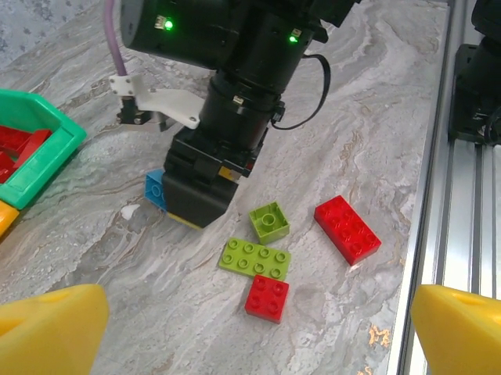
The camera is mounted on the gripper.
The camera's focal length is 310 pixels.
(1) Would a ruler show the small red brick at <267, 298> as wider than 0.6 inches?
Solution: yes
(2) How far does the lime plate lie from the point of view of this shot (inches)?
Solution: 11.5
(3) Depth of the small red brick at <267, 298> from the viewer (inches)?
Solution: 10.4
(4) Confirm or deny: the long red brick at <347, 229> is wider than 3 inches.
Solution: no
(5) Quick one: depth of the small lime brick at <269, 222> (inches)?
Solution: 12.3
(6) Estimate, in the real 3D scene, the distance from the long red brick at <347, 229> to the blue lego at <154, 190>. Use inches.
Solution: 8.0
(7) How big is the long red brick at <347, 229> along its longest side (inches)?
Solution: 2.6
